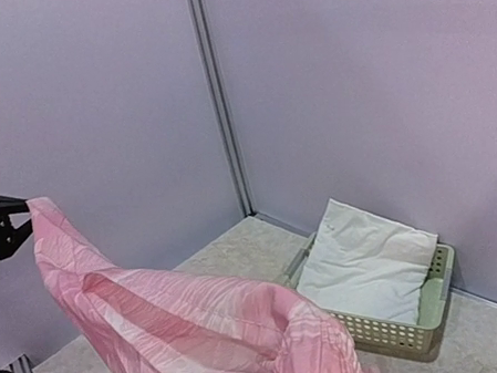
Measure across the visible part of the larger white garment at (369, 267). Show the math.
Actual size ≈ 22.6 cm
Endpoints: (312, 248), (420, 285)
Apparent size = sqrt((420 - 312)^2 + (285 - 248)^2) = 114 px
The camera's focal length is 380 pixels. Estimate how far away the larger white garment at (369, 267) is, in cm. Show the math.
Depth = focal length * actual size / apparent size = 380 * 22.6 / 114 = 75.3 cm
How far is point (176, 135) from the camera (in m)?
0.882
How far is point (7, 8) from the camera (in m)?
0.517
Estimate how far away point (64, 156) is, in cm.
69.1
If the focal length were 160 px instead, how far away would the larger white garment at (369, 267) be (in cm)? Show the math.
Depth = focal length * actual size / apparent size = 160 * 22.6 / 114 = 31.7 cm
